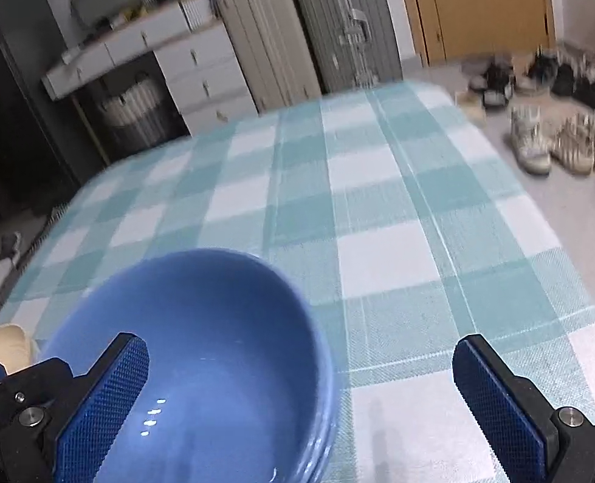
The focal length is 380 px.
**Question:** Looking at this photo, what's the depth of the spot at [172, 227]? Roughly is fine.
**Answer:** 434 millimeters

**Question:** Tell me how far into the scene the spot at [371, 463] sits, measured from the camera. Roughly is fine.
**Answer:** 182 millimeters

**Question:** Distance of the spot at [429, 219] relative to the spot at [172, 227]? Roughly is fine.
**Answer:** 293 millimeters

**Question:** how far away is the spot at [147, 330] from the camera in this shot
Roughly is fine.
**Answer:** 210 millimeters

**Question:** Let me know the depth of the spot at [429, 219]. Roughly is fine.
**Answer:** 316 millimeters

**Question:** Say the depth of the spot at [186, 481]. Roughly is fine.
**Answer:** 178 millimeters

**Question:** Compute the norm of the vector from the spot at [0, 187] to the spot at [147, 330]. Roughly is fine.
**Answer:** 2521 millimeters

**Question:** Figure out whether the spot at [0, 187] or the spot at [109, 337] is nearer the camera.
**Answer:** the spot at [109, 337]

